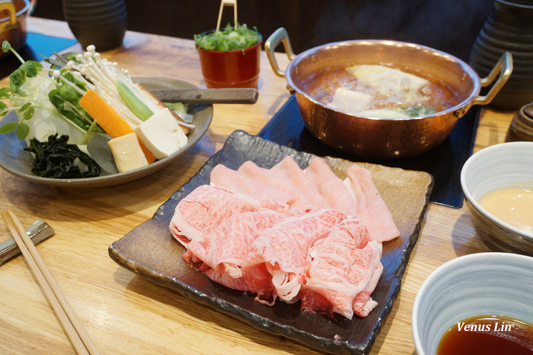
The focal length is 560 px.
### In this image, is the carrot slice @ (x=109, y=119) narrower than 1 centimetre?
no

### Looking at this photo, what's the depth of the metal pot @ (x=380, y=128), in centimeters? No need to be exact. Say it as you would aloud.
fifty-four centimetres

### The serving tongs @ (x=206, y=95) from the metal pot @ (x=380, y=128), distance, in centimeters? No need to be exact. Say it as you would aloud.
nineteen centimetres

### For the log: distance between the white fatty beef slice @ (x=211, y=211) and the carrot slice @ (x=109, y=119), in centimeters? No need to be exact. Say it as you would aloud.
sixteen centimetres

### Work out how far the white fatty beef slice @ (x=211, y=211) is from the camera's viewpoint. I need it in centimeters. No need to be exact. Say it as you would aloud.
forty-nine centimetres

